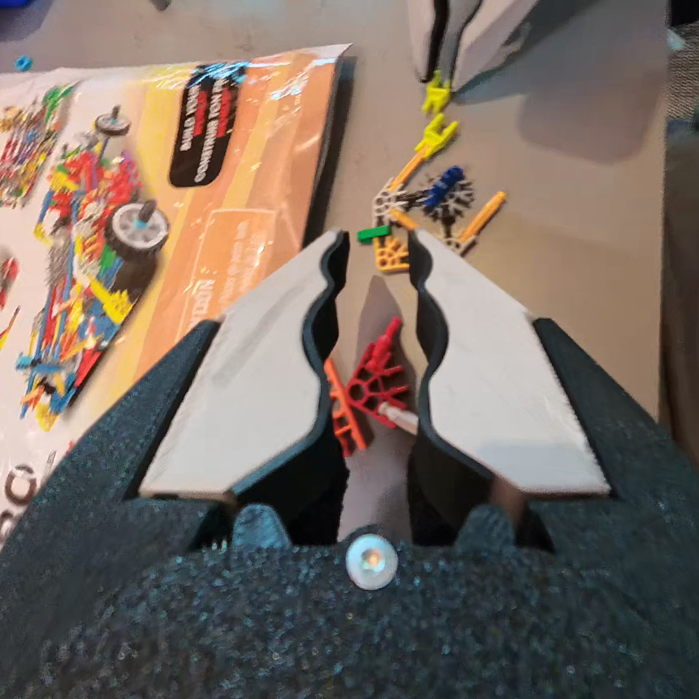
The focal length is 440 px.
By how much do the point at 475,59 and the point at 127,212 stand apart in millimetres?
172

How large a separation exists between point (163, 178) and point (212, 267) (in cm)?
6.3

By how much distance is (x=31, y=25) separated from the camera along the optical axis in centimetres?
27.0

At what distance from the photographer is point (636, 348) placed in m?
0.147

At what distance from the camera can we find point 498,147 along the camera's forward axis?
0.168 meters

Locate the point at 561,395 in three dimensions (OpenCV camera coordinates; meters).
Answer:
(0.037, 0.007, 0.077)

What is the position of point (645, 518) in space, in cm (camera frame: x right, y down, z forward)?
(4.0, 2.2, 6.1)

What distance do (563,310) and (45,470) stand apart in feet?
0.702

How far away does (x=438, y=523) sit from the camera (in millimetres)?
161

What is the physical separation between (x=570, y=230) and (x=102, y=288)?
8.02 inches

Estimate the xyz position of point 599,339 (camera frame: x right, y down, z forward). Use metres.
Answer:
(0.088, -0.005, 0.151)

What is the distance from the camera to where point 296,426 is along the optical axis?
7.5 cm

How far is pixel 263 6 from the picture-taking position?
8.47 inches

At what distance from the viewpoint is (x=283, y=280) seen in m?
0.107

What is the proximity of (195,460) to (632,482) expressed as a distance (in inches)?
2.53

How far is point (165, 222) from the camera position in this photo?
0.651ft

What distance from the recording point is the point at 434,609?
5.2 cm
